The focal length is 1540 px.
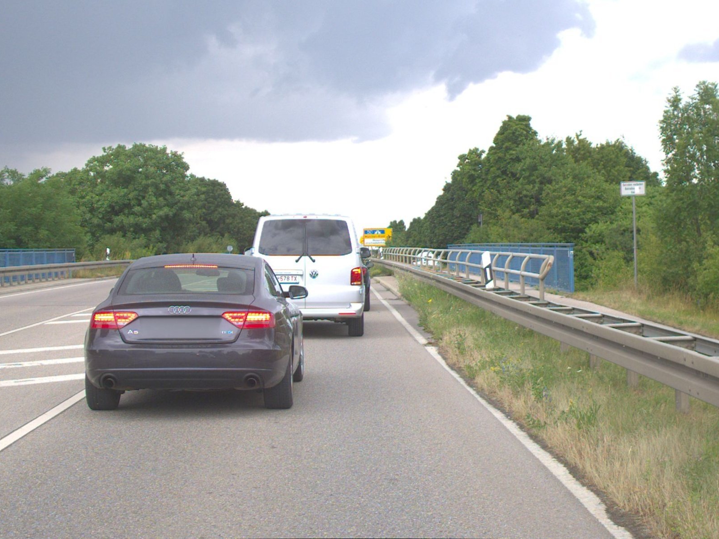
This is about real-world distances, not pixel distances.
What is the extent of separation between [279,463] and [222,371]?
237cm

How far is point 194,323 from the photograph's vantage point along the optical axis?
42.3ft

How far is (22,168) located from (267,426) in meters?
59.7

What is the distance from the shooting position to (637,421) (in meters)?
10.9

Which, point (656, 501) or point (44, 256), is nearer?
point (656, 501)

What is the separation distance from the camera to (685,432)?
10.0 meters

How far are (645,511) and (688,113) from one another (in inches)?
1047

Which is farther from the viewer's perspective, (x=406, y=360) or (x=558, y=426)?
(x=406, y=360)

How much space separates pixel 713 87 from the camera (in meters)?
33.4

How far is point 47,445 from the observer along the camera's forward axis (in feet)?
37.3

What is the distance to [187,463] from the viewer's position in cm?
1052

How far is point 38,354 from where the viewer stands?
20.8 metres

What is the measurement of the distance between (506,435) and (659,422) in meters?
1.39

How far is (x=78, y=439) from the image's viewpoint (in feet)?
39.2

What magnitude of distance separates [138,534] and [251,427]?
177 inches

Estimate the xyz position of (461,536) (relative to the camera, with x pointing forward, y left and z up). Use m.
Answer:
(7.96, -0.52, -1.37)

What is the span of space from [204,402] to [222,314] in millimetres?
1012

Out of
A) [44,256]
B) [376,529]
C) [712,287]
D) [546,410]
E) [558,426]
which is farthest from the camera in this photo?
[44,256]

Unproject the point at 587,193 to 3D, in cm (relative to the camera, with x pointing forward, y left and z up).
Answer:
(7083, -1047, 348)

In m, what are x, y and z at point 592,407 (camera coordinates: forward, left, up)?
(11.84, -1.79, -1.05)

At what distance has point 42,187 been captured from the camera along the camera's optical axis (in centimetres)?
6684

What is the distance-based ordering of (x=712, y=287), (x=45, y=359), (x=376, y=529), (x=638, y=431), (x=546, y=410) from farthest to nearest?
(x=712, y=287)
(x=45, y=359)
(x=546, y=410)
(x=638, y=431)
(x=376, y=529)

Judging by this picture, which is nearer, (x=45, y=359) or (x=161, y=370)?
(x=161, y=370)
